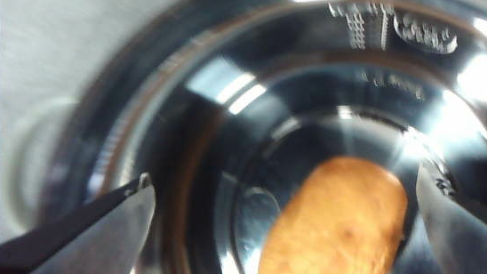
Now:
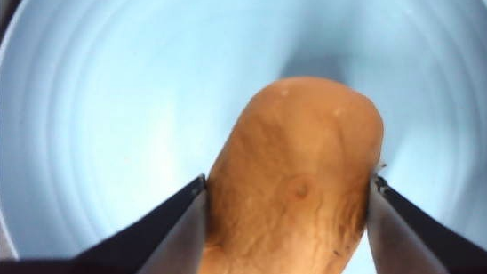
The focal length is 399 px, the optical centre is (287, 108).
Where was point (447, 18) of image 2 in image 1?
out of view
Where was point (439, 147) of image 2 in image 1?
out of view
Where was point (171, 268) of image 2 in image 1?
on the gripper
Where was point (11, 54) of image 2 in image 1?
out of view
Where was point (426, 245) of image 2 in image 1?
on the gripper
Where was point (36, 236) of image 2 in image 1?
out of view
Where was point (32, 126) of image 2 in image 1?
out of view
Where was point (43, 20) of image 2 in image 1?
out of view
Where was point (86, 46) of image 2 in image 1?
out of view
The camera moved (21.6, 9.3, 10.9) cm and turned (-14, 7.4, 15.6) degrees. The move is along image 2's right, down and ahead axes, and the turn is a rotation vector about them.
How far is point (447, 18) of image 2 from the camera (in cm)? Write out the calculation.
Same point in image 1: out of view, so can't triangulate
Estimated depth: about 14.5 cm
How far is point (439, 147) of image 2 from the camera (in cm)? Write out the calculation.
Same point in image 1: out of view, so can't triangulate
Estimated depth: about 16.0 cm
